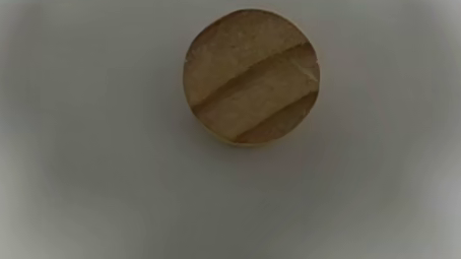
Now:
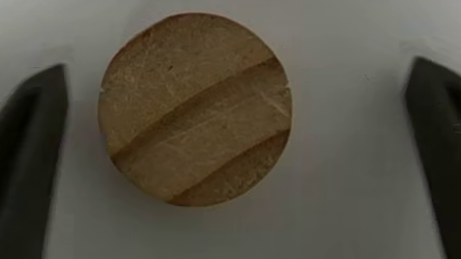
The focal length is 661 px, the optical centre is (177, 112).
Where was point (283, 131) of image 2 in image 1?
[313, 92]
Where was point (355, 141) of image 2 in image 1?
[372, 101]
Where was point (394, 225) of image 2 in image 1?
[402, 164]
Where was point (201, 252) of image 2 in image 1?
[255, 184]
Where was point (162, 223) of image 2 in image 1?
[226, 162]
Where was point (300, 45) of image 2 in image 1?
[330, 29]
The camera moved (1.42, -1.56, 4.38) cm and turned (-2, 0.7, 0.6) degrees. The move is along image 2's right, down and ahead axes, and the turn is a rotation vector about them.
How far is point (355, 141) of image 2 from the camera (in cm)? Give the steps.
In image 1: (372, 101)
Lens distortion: small
Corrected for the turn = (372, 101) rotated by (2, -0.7, -0.6) degrees = (363, 76)
Disparity in y = 76 - 141 = -65 px
Pixels from centre = 76 - 112 = -36 px
Depth = (focal length * move down - pixels from centre * move ahead) / disparity = (661 * (-1.56) - (-36) * 4.38) / (-65) = (-1031.16 - (-157.68)) / (-65) = -873.48 / (-65) = 13.4 cm
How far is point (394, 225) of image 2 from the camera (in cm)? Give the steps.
In image 1: (402, 164)
Lens distortion: small
Corrected for the turn = (402, 164) rotated by (2, -0.7, -0.6) degrees = (393, 138)
Disparity in y = 138 - 225 = -87 px
Pixels from centre = 138 - 112 = 26 px
Depth = (focal length * move down - pixels from centre * move ahead) / disparity = (661 * (-1.56) - 26 * 4.38) / (-87) = (-1031.16 - 113.88) / (-87) = -1145.04 / (-87) = 13.2 cm
